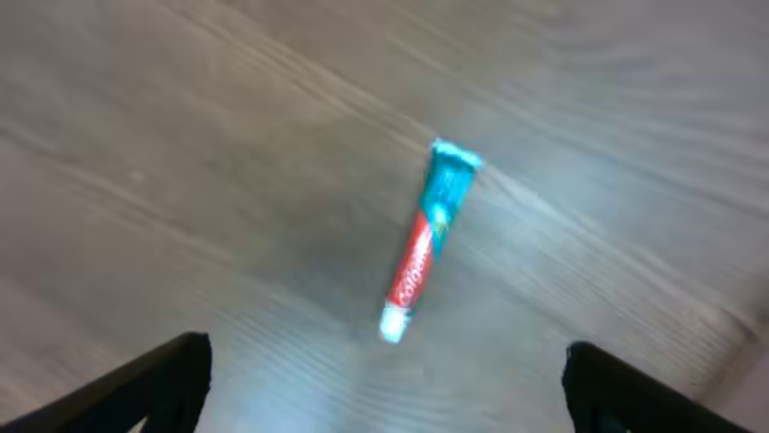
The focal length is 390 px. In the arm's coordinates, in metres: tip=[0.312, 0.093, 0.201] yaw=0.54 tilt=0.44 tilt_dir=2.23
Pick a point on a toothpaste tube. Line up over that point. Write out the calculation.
Toothpaste tube: at (423, 239)
Where the gripper would land: (399, 257)
Error right in the picture: about 0.017 m
Error up in the picture: about 0.015 m
Picture right, in the arm's axes = (cos(yaw), sin(yaw)) = (cos(0.54), sin(0.54)) = (0.858, 0.514)
Picture up, in the arm's axes = (-sin(yaw), cos(yaw)) = (-0.514, 0.858)
Move = error right * picture right + error up * picture up = 0.017 * (0.858, 0.514) + 0.015 * (-0.514, 0.858) = (0.007, 0.022) m
Goal = tip + move = (0.312, 0.093) + (0.007, 0.022) = (0.319, 0.115) m
Length of the move = sqrt(0.007^2 + 0.022^2) = 0.023 m
Lined up before the move (within 0.02 m)? 0.023 >= 0.02, so no
